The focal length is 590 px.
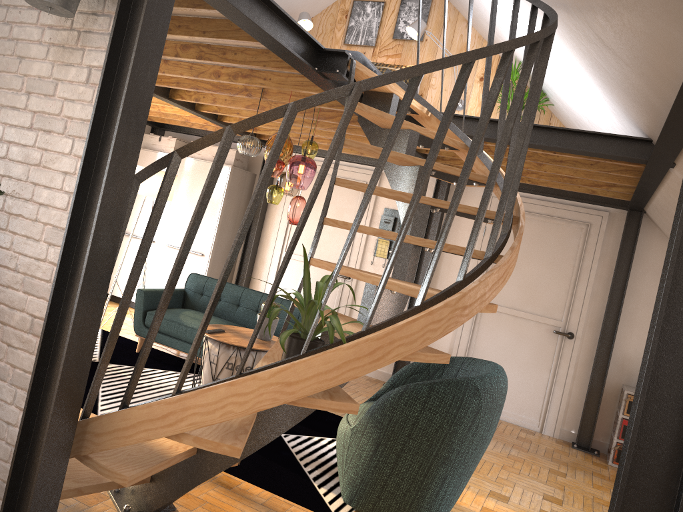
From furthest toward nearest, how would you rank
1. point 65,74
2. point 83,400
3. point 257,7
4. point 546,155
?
point 546,155
point 83,400
point 257,7
point 65,74

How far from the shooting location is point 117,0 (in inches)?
90.0

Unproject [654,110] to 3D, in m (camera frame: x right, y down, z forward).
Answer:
(1.69, -0.65, 3.19)

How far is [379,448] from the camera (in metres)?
3.14

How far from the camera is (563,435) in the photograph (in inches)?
230

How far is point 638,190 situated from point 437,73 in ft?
9.20

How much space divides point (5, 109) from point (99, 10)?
0.60m

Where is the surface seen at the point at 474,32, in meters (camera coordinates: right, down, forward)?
(1.47, -2.20, 6.54)

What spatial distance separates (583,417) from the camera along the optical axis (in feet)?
18.8

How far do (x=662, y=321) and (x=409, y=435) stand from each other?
188 centimetres

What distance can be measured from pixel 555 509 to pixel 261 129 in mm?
4535

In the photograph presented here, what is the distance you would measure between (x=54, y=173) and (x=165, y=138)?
5331 millimetres

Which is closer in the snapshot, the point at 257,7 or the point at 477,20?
the point at 257,7

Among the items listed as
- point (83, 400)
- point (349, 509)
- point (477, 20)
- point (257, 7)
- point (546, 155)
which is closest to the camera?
point (257, 7)

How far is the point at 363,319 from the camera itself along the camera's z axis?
110 inches

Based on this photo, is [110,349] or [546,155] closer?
[110,349]

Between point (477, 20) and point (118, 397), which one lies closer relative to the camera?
point (118, 397)

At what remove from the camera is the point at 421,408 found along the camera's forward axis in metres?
3.05

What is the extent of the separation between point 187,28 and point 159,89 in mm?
2265

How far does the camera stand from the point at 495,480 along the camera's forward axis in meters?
4.30

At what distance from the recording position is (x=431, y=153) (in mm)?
2344

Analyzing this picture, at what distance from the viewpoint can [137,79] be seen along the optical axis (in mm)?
2131

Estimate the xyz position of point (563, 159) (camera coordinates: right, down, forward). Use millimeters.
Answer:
(1689, -541, 4486)
